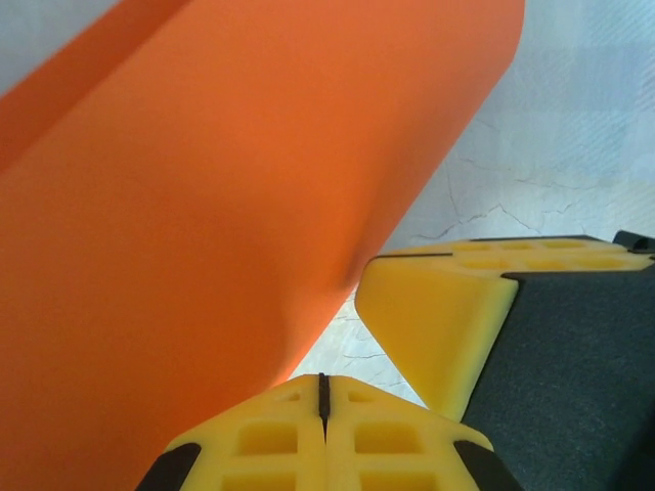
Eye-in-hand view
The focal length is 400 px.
Q1. Depth to the spot at (133, 277), please.
[A] 0.133 meters [B] 0.068 meters
A1. B

Q2. Which one's further back, the spot at (98, 179) or the spot at (515, 420)?
[A] the spot at (515, 420) [B] the spot at (98, 179)
A2. A

Q3. What's the camera's distance to the spot at (614, 189)?
[A] 0.734 meters [B] 0.483 meters [C] 0.317 meters
A3. C

Q4. Does the spot at (169, 461) appear deeper in the image than the spot at (602, 452)?
[A] Yes [B] No
A4. B

Q5. how far apart the spot at (515, 420) and the spot at (98, 179)
[A] 0.174 meters [B] 0.090 meters
A5. B

Q6. What's the camera's distance to the spot at (275, 109)?
[A] 0.081 meters [B] 0.017 meters [C] 0.037 meters
A6. A

Q7. Taking depth into account, what's the distance between the spot at (133, 277) and the spot at (602, 452)?
[A] 0.096 meters [B] 0.184 meters [C] 0.670 meters [D] 0.351 meters
A7. A

